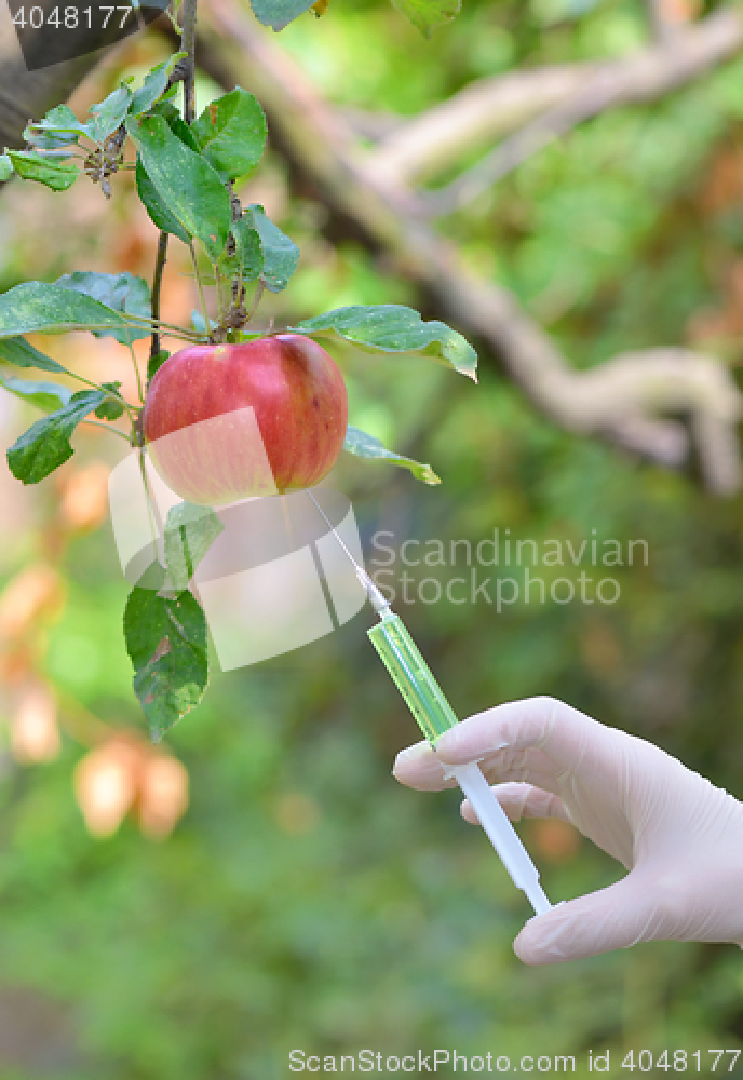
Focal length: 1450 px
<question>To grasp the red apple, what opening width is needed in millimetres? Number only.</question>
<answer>67</answer>
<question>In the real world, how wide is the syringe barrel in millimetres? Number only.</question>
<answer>15</answer>
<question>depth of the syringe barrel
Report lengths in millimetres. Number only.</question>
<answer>573</answer>
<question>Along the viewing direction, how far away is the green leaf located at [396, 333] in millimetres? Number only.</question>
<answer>451</answer>
